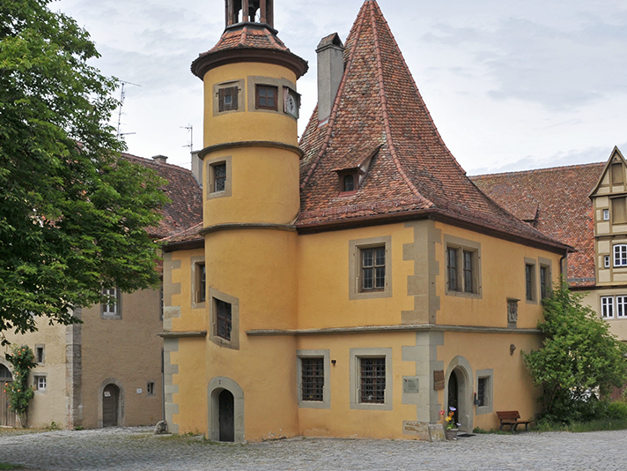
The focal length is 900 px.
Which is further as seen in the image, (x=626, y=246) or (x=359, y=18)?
(x=626, y=246)

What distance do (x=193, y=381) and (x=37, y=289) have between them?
1042 cm

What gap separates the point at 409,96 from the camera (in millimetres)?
28508

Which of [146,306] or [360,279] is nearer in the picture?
[360,279]

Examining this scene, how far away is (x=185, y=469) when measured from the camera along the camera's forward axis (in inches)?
707

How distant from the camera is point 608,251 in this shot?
1726 inches

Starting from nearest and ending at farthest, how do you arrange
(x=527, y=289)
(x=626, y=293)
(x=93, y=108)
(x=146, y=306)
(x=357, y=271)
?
1. (x=93, y=108)
2. (x=357, y=271)
3. (x=527, y=289)
4. (x=146, y=306)
5. (x=626, y=293)

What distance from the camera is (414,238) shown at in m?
23.4

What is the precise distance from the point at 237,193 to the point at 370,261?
13.4ft

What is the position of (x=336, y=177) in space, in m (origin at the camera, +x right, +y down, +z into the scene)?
(0.66, -1.65, 25.89)

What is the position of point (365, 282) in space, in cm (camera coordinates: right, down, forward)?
(138, 127, 2440)

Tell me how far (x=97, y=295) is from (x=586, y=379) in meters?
15.4

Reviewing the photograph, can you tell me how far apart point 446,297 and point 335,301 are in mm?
2984

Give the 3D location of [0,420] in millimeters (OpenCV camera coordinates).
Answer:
(-12156, 7172, 34424)

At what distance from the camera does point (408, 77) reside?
29143 mm

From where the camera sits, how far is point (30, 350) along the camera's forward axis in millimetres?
33081

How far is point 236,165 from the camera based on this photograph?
24925 mm

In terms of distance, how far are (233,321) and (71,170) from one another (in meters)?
6.55

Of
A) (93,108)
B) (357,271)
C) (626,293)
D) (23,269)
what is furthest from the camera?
(626,293)

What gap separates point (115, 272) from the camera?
67.4 feet

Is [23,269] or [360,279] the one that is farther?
[360,279]

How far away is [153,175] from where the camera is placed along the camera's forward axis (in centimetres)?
2240

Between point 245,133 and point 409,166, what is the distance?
15.5 feet
